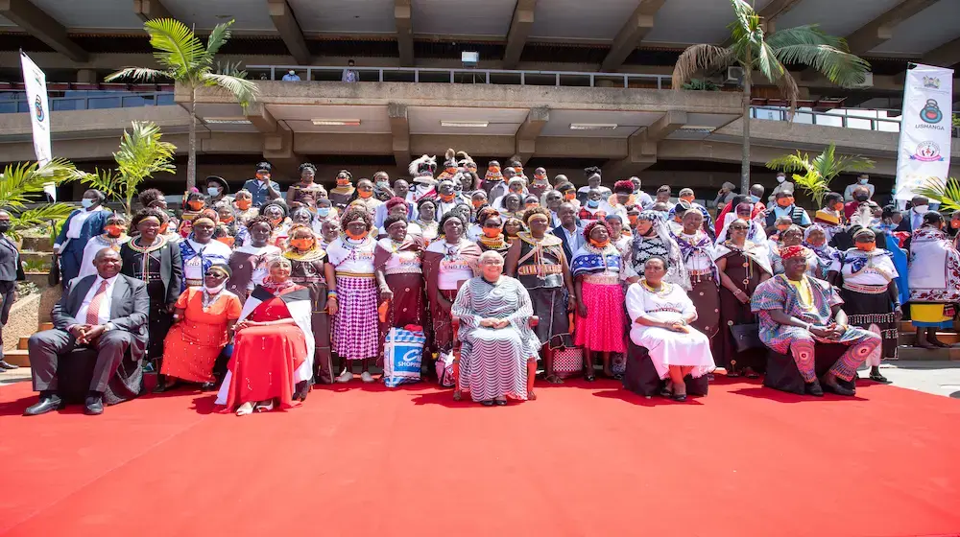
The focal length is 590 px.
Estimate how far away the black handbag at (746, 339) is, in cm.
571.5
